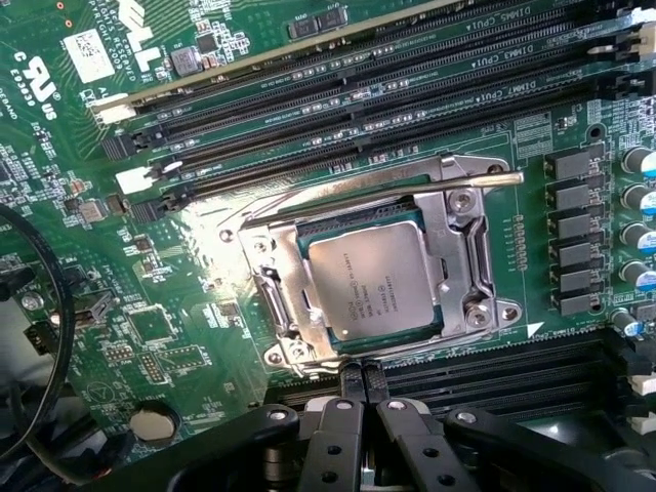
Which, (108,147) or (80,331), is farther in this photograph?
(80,331)

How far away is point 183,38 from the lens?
12.0 cm

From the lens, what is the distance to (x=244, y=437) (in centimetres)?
8.8

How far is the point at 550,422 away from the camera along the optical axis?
17.5cm

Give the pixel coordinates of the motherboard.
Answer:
(154, 256)

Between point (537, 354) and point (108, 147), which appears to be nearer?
point (108, 147)

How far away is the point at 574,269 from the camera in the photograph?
0.14 meters

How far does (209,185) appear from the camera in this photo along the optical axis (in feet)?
0.44

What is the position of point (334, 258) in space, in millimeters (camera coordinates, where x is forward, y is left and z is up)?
(139, -2, -3)

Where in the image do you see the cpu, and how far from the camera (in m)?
[370,279], 0.141 m

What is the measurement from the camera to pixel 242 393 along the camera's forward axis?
17.6cm

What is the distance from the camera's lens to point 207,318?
161mm

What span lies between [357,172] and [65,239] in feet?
0.36

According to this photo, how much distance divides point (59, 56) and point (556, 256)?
0.572 ft

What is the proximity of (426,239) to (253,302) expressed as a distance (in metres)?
0.07

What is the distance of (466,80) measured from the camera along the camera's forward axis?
0.12 m

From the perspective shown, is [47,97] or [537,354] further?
[537,354]

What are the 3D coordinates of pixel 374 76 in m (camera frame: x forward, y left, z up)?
(0.119, -0.014, 0.052)

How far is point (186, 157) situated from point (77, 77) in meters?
0.04
